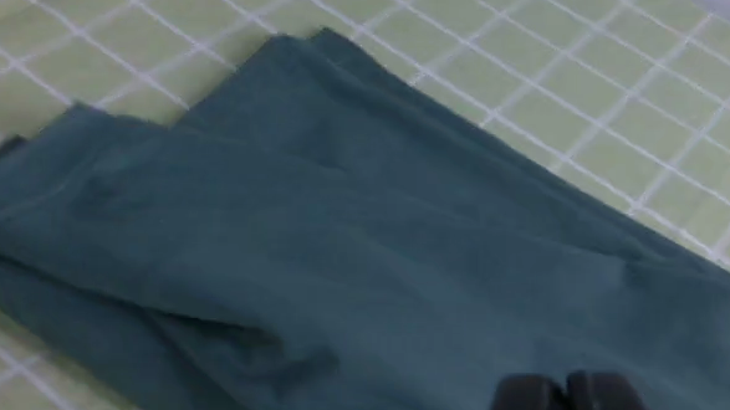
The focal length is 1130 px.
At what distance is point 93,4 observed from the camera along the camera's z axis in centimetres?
71.5

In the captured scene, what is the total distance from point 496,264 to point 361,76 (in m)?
0.159

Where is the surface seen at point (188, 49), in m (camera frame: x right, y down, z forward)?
(-0.104, -0.094, 0.694)

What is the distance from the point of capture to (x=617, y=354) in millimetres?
510

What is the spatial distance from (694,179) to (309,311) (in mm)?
288

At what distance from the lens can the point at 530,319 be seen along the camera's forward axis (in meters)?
0.522

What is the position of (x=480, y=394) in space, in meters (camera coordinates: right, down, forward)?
(0.048, 0.079, 0.469)

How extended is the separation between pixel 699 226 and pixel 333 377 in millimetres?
266

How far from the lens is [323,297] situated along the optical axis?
493 millimetres

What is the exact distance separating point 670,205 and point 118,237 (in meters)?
0.306

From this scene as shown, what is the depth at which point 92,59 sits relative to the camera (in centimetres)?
68.0

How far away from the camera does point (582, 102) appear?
69.8 cm

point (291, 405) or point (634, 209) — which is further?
point (634, 209)

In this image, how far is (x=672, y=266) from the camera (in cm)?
56.0

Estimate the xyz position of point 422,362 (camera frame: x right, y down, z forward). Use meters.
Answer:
(0.024, 0.065, 0.471)

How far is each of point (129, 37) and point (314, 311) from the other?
28.7cm

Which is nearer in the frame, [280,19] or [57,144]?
[57,144]

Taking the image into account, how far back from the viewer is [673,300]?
53.5cm

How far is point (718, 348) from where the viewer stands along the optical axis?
20.14 inches

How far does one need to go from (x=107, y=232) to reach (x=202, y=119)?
0.119 metres

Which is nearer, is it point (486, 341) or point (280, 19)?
point (486, 341)
